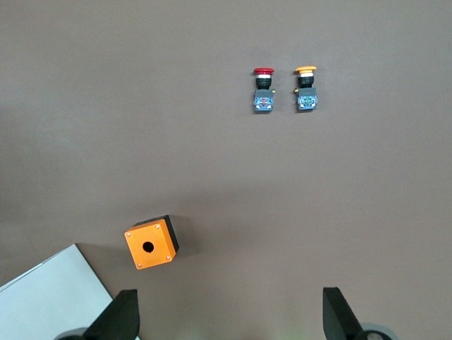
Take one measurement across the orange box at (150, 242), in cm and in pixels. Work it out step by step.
Physical span ≈ 8.7 cm
Opposite edges: (130, 249), (175, 235)
Apparent span = √((175 - 130)² + (249 - 235)²) = 47 px
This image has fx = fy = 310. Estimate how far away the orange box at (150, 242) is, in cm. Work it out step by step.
Depth = focal length × physical span / apparent span = 310 × 8.7 / 47 = 57.4 cm
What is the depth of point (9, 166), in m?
0.630
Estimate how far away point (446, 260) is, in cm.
65.5
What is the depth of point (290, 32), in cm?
58.1
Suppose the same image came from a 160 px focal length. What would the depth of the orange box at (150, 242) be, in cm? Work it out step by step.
Depth = focal length × physical span / apparent span = 160 × 8.7 / 47 = 29.6 cm
